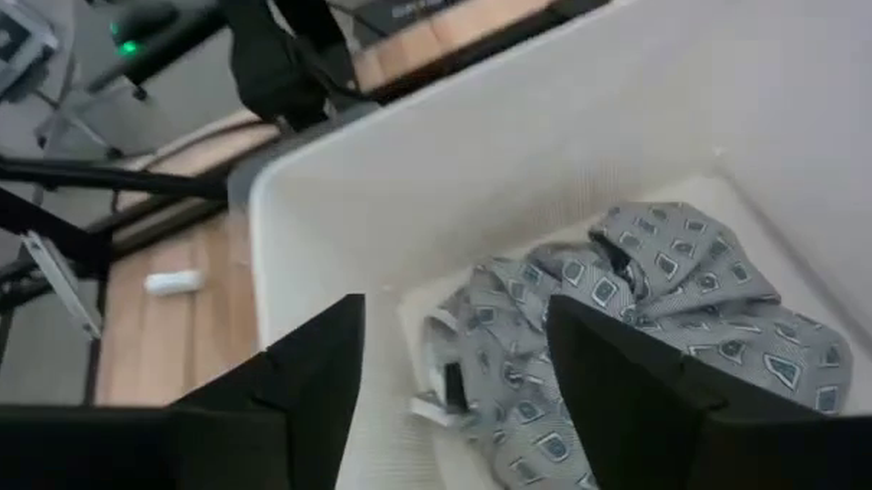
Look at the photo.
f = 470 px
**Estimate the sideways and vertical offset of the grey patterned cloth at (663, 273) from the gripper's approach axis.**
Go 15.9 centimeters to the right and 8.1 centimeters down.

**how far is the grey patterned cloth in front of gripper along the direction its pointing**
Close to 18.9 centimeters.

